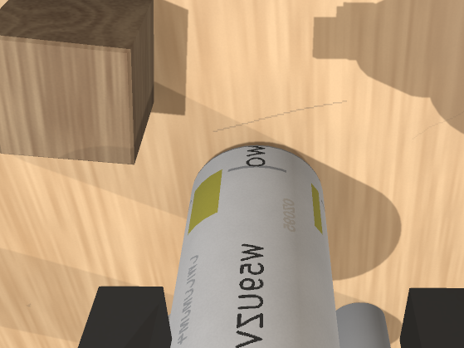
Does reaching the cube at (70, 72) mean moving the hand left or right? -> Left.
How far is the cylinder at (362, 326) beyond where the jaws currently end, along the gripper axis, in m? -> Roughly 0.152 metres ahead of the tips.
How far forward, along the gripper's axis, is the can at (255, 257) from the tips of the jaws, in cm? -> Something like 9.2 centimetres.
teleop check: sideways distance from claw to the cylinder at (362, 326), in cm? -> 3.9 centimetres to the right, roughly.
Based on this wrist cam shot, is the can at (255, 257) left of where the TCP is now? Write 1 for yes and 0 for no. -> 1
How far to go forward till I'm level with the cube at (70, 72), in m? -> Looks like 0.117 metres.
